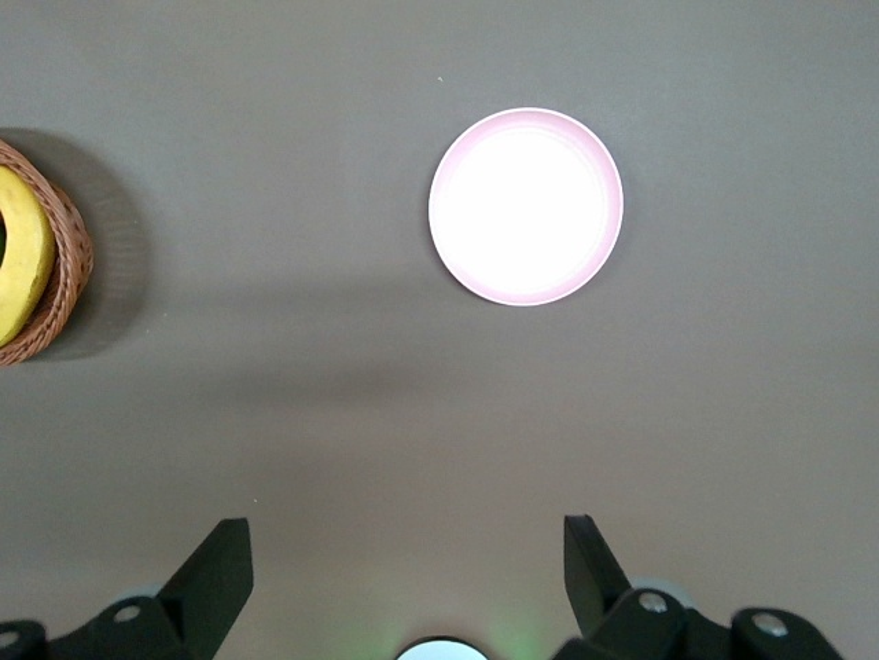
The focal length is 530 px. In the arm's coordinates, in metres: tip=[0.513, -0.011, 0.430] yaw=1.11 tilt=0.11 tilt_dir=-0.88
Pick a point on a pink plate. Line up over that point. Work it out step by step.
Pink plate: at (526, 208)
Spot straight below the gripper: (447, 300)
Gap right in the picture ≈ 0.085 m
Gap up in the picture ≈ 0.098 m
Picture right, in the arm's axes = (cos(yaw), sin(yaw)) = (cos(1.11), sin(1.11)) = (0.445, 0.896)
Picture up, in the arm's axes = (-sin(yaw), cos(yaw)) = (-0.896, 0.445)
Move = gap right · picture right + gap up · picture up = 0.085 · (0.445, 0.896) + 0.098 · (-0.896, 0.445) = (-0.050, 0.120) m
Goal = tip + move = (0.513, -0.011) + (-0.050, 0.120) = (0.463, 0.109) m
Distance to move = √((-0.050)² + 0.120²) = 0.130 m
Lined up before the move (within 0.02 m)? 0.130 ≥ 0.02, so no
